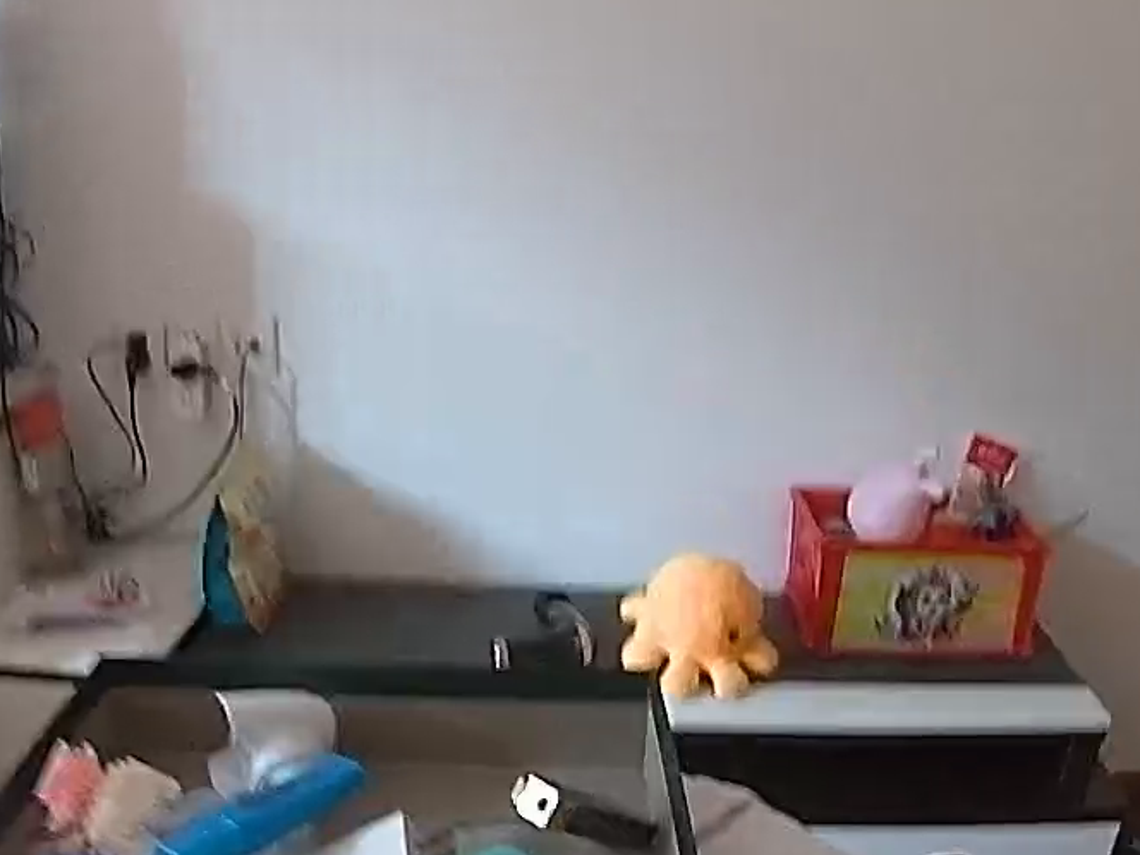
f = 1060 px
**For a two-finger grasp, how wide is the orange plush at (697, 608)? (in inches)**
6.2 in

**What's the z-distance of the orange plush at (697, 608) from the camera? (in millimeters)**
1214 mm

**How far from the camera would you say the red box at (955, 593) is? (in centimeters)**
123.8 cm

